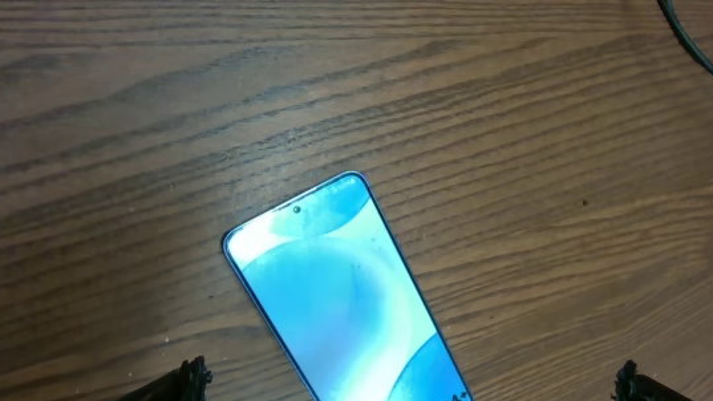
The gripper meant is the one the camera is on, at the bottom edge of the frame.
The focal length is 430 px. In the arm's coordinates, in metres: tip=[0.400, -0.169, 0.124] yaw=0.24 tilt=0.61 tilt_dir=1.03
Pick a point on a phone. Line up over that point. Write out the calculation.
Phone: at (314, 252)
Where the gripper would land: (296, 301)
Gap right in the picture ≈ 0.009 m
Gap up in the picture ≈ 0.023 m
Picture right, in the arm's axes = (cos(yaw), sin(yaw)) = (cos(0.24), sin(0.24)) = (0.971, 0.238)
Picture up, in the arm's axes = (-sin(yaw), cos(yaw)) = (-0.238, 0.971)
Move = gap right × picture right + gap up × picture up = 0.009 × (0.971, 0.238) + 0.023 × (-0.238, 0.971) = (0.003, 0.024) m
Goal = tip + move = (0.400, -0.169) + (0.003, 0.024) = (0.403, -0.145) m
Distance to move = √(0.003² + 0.024²) = 0.024 m
Lined up before the move (within 0.02 m)? 0.024 ≥ 0.02, so no
